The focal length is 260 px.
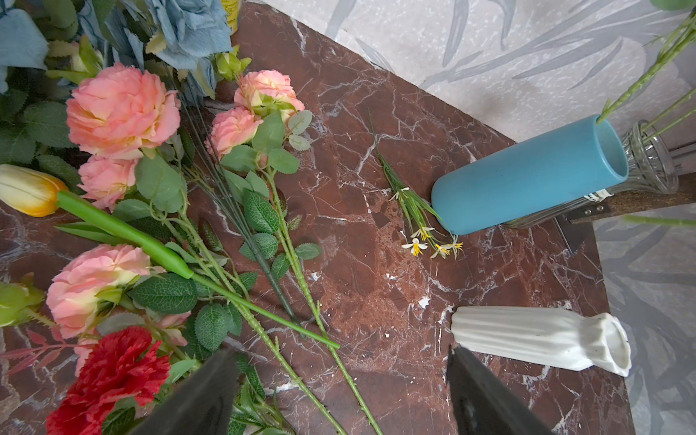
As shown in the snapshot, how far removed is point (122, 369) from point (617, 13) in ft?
2.279

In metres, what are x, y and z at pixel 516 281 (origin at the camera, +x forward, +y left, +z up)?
(0.502, -0.317, -0.113)

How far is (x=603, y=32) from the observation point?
0.420 metres

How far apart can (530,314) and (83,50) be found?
1.630 feet

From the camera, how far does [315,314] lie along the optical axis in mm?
303

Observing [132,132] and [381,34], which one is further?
[381,34]

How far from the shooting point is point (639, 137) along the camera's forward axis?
0.334 meters

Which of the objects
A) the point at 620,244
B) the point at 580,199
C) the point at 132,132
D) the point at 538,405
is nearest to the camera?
the point at 132,132

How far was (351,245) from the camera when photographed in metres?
0.360

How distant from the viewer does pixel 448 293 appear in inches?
16.44

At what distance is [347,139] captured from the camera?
1.305 feet

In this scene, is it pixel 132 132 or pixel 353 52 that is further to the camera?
pixel 353 52

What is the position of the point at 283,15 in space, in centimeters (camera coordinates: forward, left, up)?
(39.7, 10.0, 29.2)

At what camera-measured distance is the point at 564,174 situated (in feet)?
0.948

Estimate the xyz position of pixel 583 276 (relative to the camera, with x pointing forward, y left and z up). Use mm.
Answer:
(618, -542, -127)

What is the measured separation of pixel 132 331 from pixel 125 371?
33 millimetres

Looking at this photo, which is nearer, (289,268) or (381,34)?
(289,268)

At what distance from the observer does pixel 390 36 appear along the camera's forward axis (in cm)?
44.7

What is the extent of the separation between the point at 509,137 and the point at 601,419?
0.566m

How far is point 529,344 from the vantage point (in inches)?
12.03

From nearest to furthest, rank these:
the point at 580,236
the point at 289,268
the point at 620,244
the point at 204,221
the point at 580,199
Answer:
the point at 204,221
the point at 289,268
the point at 580,199
the point at 580,236
the point at 620,244

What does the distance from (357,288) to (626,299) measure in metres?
0.760

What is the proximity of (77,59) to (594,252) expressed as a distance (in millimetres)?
973
